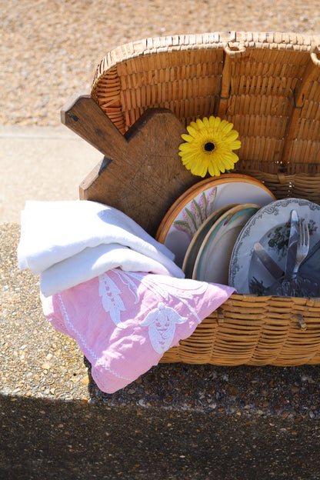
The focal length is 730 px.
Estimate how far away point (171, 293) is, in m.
1.334
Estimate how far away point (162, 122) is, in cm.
150.9
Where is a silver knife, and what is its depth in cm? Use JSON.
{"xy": [292, 243], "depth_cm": 156.8}
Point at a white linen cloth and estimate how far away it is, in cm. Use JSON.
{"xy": [85, 245], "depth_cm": 134.1}
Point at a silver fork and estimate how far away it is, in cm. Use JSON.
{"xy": [302, 245], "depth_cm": 154.7}
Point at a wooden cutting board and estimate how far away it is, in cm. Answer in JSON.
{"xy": [131, 161], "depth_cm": 152.6}
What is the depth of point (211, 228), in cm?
151.6
